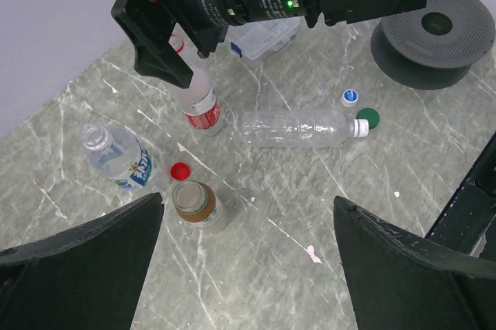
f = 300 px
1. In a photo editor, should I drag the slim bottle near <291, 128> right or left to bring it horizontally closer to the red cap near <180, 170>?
left
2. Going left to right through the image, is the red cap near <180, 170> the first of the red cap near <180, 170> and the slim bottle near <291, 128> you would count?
yes
